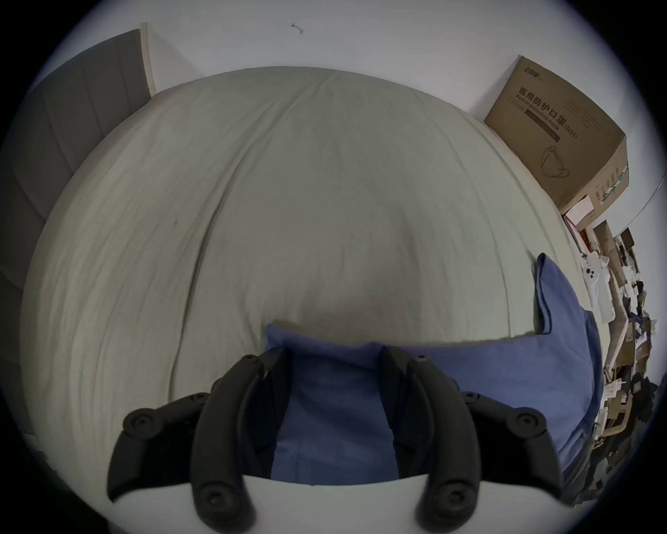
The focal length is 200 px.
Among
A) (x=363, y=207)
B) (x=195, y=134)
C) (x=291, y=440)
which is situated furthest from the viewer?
(x=195, y=134)

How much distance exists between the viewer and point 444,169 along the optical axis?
0.21 meters

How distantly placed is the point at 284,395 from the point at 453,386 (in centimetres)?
8.7

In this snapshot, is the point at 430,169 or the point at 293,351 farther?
the point at 430,169

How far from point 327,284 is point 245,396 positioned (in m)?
0.07

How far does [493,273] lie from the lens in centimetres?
14.5

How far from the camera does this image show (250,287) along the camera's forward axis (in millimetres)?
108

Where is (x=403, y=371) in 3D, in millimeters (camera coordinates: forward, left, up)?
(83, -33, -50)

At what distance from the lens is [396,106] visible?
30.6 cm

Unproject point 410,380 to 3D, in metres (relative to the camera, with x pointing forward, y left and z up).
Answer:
(0.076, -0.035, -0.051)

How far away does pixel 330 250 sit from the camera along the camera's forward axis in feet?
0.41

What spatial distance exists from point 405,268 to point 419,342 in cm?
5.0

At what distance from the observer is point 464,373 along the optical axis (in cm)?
11.2

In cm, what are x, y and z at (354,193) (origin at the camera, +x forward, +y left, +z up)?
(15.4, -1.7, 6.1)

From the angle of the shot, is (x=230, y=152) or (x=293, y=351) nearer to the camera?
(x=293, y=351)

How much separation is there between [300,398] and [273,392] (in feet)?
0.09

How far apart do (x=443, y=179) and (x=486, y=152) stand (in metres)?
0.31

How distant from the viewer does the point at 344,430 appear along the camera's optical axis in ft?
0.28

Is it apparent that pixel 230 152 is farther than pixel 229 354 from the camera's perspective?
Yes

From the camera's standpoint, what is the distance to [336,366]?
0.340 ft

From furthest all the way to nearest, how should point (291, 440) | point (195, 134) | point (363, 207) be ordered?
point (195, 134) > point (363, 207) > point (291, 440)

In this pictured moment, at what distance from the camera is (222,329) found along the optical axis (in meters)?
0.10
